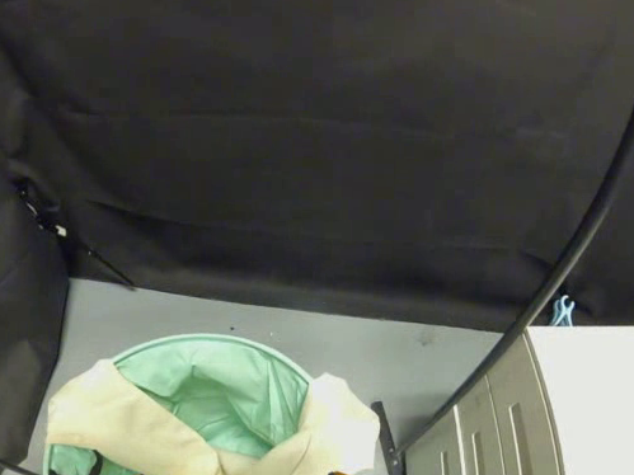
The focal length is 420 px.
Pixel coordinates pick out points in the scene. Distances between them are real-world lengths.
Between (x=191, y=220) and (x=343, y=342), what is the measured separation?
1.872 feet

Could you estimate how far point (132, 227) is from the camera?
3.139 ft

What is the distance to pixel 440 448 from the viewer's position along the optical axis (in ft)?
2.13

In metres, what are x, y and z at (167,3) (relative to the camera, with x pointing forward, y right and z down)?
(0.584, -0.232, -0.496)

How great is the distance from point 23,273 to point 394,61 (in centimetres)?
104.9

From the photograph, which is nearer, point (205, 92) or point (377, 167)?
point (205, 92)

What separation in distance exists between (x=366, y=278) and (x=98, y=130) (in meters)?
0.79

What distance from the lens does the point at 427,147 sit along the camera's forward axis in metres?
0.80

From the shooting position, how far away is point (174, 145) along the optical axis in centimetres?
79.7

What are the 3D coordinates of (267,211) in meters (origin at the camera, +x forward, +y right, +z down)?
(0.927, -0.112, -0.069)

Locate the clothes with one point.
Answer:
[212, 456]

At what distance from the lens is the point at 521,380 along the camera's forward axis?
0.49 meters

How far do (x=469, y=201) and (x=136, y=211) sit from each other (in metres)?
0.79

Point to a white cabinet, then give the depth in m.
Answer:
(562, 418), 0.399 m

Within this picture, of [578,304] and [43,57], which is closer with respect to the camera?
[43,57]

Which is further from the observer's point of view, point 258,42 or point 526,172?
point 526,172

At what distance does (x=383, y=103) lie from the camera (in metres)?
0.74

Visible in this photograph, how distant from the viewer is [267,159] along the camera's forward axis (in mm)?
829

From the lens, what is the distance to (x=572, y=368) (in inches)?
18.45
